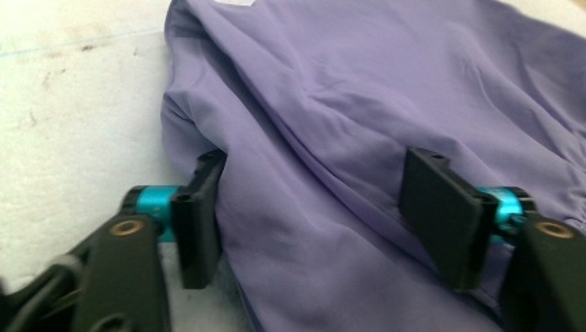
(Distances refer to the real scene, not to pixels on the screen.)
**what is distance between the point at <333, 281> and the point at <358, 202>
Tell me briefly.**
roughly 1.0 inches

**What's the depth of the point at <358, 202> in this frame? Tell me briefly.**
The depth is 3.7 inches.

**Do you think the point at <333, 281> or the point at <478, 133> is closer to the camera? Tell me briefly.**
The point at <333, 281> is closer.

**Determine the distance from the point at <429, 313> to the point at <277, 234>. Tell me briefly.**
Close to 1.9 inches.

